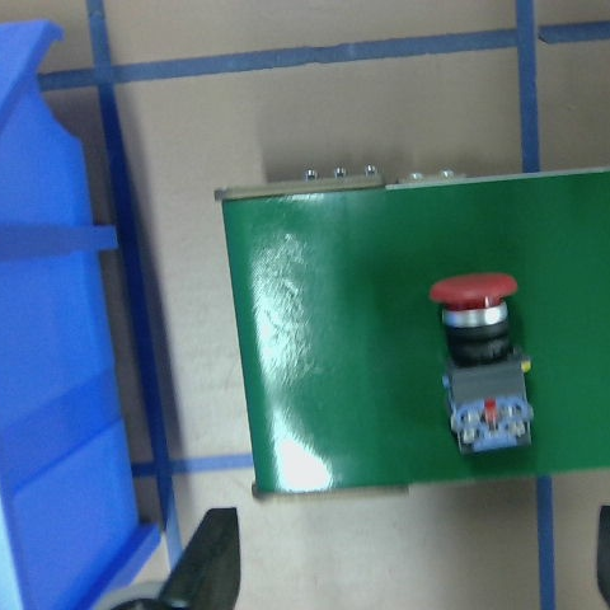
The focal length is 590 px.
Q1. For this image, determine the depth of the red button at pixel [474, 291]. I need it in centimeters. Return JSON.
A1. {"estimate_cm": 27.0}

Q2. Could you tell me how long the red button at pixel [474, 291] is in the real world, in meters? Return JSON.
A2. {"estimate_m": 0.040}

